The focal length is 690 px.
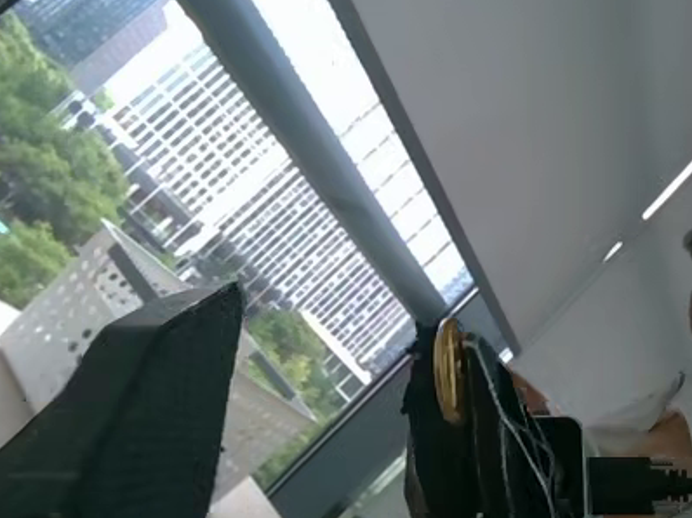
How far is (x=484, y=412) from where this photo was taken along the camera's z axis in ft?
0.531

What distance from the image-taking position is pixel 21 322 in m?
0.548

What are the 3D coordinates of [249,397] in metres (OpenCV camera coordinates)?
(-0.080, 0.117, 0.588)

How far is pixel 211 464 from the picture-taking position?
0.293 ft

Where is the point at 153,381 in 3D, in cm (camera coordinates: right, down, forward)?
(-1.9, 1.3, 7.2)

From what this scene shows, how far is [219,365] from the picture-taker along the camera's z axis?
0.095m

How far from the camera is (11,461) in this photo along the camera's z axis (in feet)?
0.213

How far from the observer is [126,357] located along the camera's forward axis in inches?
2.90

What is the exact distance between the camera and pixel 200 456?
85mm

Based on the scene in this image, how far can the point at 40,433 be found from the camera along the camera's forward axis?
0.219 feet

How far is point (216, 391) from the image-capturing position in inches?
3.65

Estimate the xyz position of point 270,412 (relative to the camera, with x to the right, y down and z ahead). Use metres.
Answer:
(-0.064, 0.134, 0.605)
